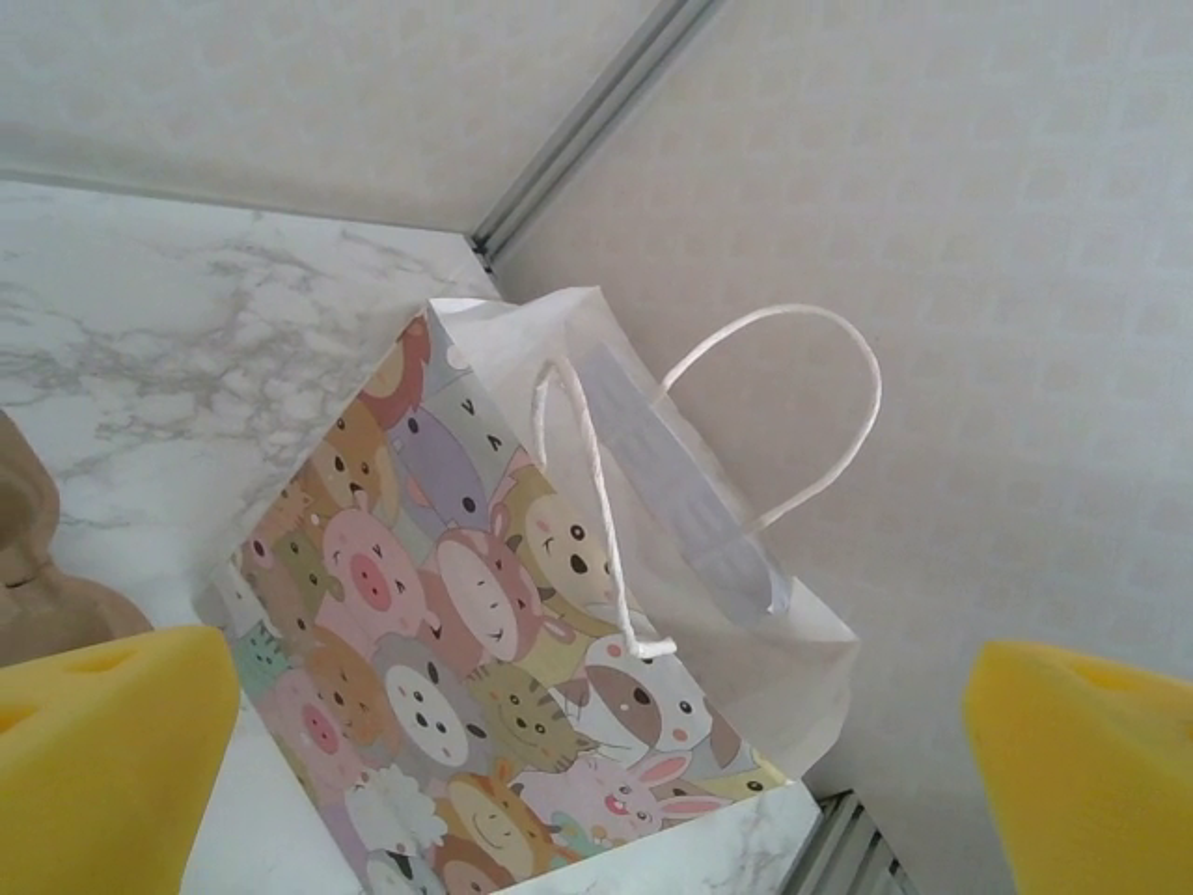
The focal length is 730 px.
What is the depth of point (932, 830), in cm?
69.6
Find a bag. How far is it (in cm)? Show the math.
Pixel: (440, 675)
Edge pixels: (300, 468), (593, 855)
Span in the image = √((593 - 300)² + (855 - 468)²) = 485 px
Physical span ≈ 20.3 cm
Depth = focal length · physical span / span in the image = 730 · 20.3 / 485 = 30.6 cm
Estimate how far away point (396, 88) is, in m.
0.617
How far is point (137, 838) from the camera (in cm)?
7.8
